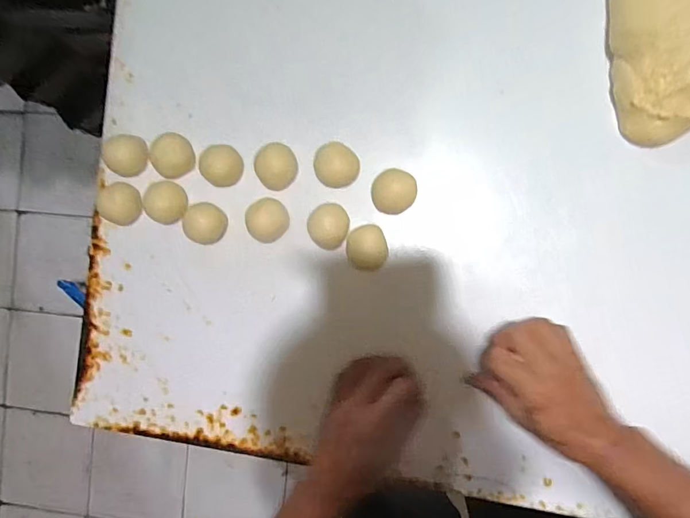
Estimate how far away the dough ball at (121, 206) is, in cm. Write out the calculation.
Edges: (95, 204), (142, 204)
Physical span ~ 5.1 cm
Apparent span = 142 - 95 = 47 px
Focal length ~ 450 px
Depth = focal length * physical span / apparent span = 450 * 5.1 / 47 = 48.8 cm
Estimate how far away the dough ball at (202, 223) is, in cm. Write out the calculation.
Edges: (181, 223), (228, 223)
Physical span ~ 5.0 cm
Apparent span = 228 - 181 = 47 px
Depth = focal length * physical span / apparent span = 450 * 5.0 / 47 = 47.9 cm
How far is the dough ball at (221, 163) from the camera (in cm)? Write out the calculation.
Edges: (198, 166), (244, 166)
Physical span ~ 4.8 cm
Apparent span = 244 - 198 = 46 px
Depth = focal length * physical span / apparent span = 450 * 4.8 / 46 = 47.0 cm
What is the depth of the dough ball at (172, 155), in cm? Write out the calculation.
Edges: (149, 155), (195, 155)
Physical span ~ 5.1 cm
Apparent span = 195 - 149 = 46 px
Depth = focal length * physical span / apparent span = 450 * 5.1 / 46 = 49.9 cm
